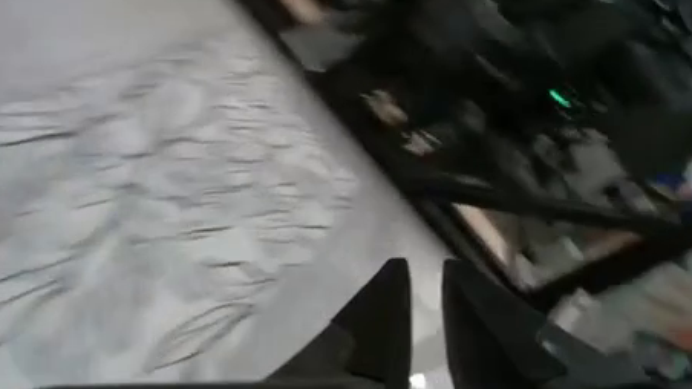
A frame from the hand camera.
camera depth of the point at (147, 282) - 287 mm.
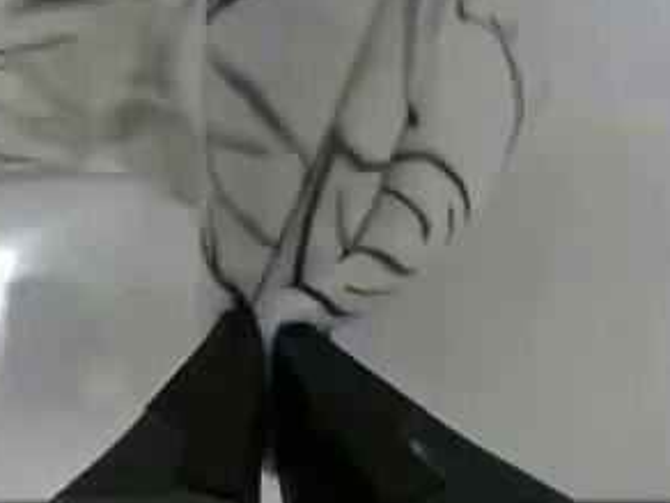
camera depth of the point at (5, 412) - 180 mm.
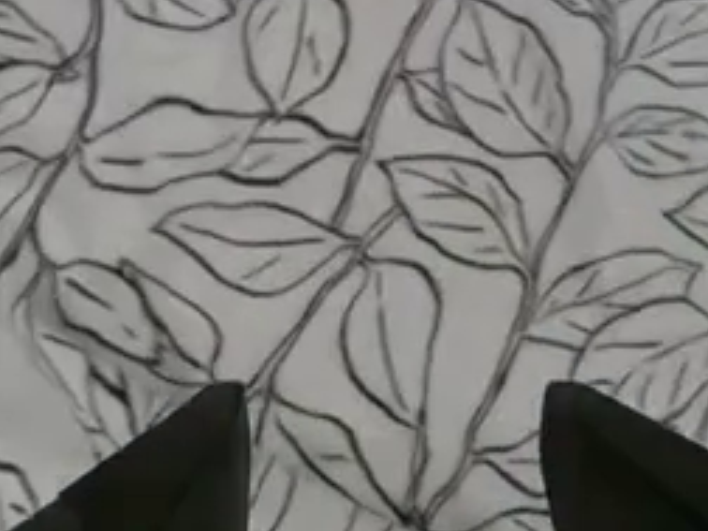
camera depth of the point at (656, 184) - 272 mm.
